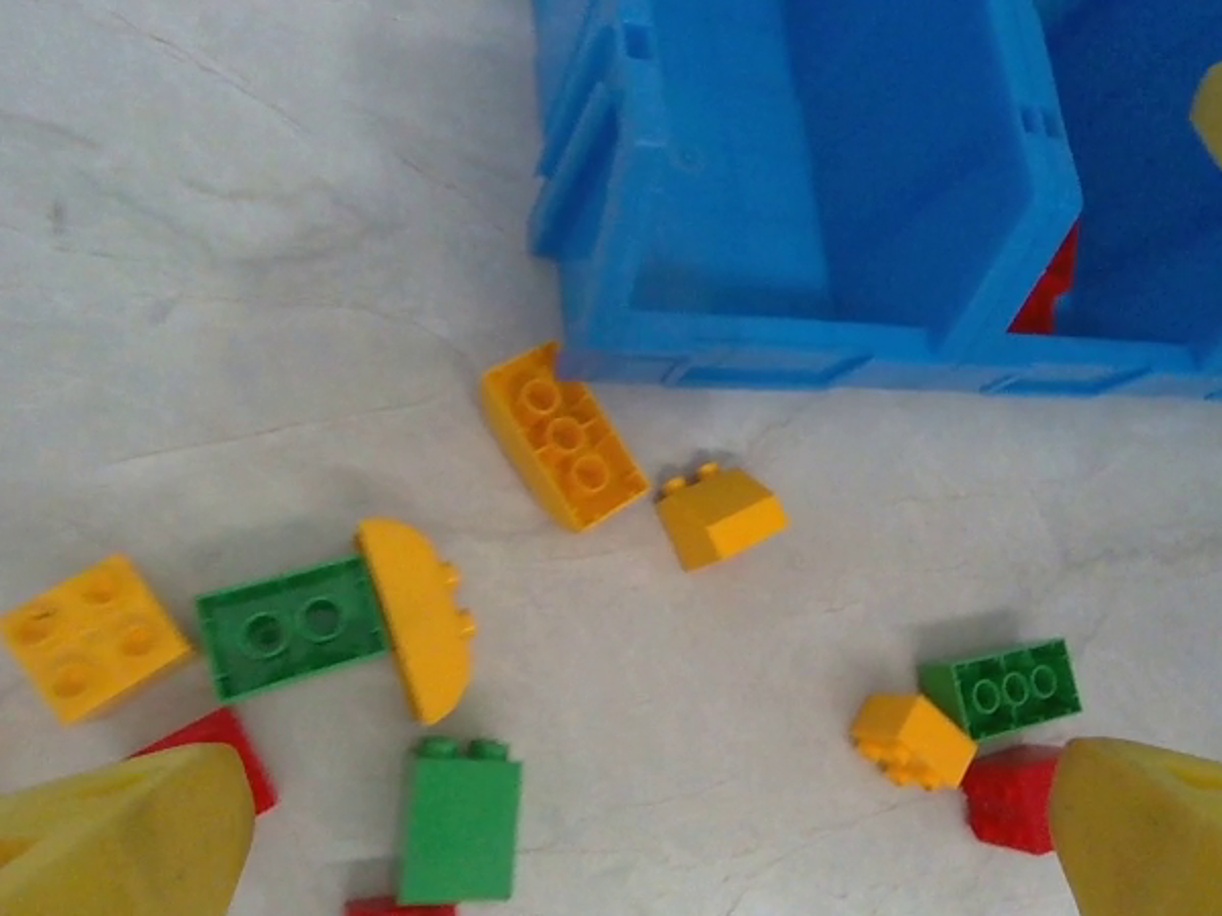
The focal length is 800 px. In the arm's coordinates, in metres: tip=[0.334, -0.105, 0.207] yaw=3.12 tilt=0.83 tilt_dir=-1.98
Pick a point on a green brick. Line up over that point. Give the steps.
Green brick: at (460, 821)
Where the gripper would land: (435, 752)
Offset right in the picture ~ 0.007 m
Offset up in the picture ~ -0.019 m
Picture right, in the arm's axes = (cos(yaw), sin(yaw)) = (cos(3.12), sin(3.12)) = (-1.000, 0.022)
Picture up, in the arm's axes = (-sin(yaw), cos(yaw)) = (-0.022, -1.000)
Move = offset right * picture right + offset up * picture up = 0.007 * (-1.000, 0.022) + (-0.019) * (-0.022, -1.000) = (-0.007, 0.019) m
Target = tip + move = (0.334, -0.105) + (-0.007, 0.019) = (0.327, -0.086) m
Length of the move = sqrt((-0.007)**2 + 0.019**2) = 0.02025 m
Already lined up (within 0.02 m)? 0.02025 >= 0.02, so no
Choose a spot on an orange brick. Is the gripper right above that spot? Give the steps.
Orange brick: at (564, 433)
Where the gripper would land: (435, 752)
Offset right in the picture ~ 0.039 m
Offset up in the picture ~ 0.106 m
Picture right, in the arm's axes = (cos(yaw), sin(yaw)) = (cos(3.12), sin(3.12)) = (-1.000, 0.022)
Picture up, in the arm's axes = (-sin(yaw), cos(yaw)) = (-0.022, -1.000)
Move = offset right * picture right + offset up * picture up = 0.039 * (-1.000, 0.022) + 0.106 * (-0.022, -1.000) = (-0.041, -0.105) m
Target = tip + move = (0.334, -0.105) + (-0.041, -0.105) = (0.293, -0.210) m
Length of the move = sqrt((-0.041)**2 + (-0.105)**2) = 0.113 m
Lined up (within 0.02 m)? 0.113 >= 0.02, so no
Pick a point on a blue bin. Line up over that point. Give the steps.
Blue bin: at (817, 358)
Where the gripper would land: (435, 752)
Offset right in the picture ~ 0.123 m
Offset up in the picture ~ 0.136 m
Picture right, in the arm's axes = (cos(yaw), sin(yaw)) = (cos(3.12), sin(3.12)) = (-1.000, 0.022)
Picture up, in the arm's axes = (-sin(yaw), cos(yaw)) = (-0.022, -1.000)
Move = offset right * picture right + offset up * picture up = 0.123 * (-1.000, 0.022) + 0.136 * (-0.022, -1.000) = (-0.126, -0.133) m
Target = tip + move = (0.334, -0.105) + (-0.126, -0.133) = (0.208, -0.238) m
Length of the move = sqrt((-0.126)**2 + (-0.133)**2) = 0.183 m
Already lined up (within 0.02 m)? 0.183 >= 0.02, so no
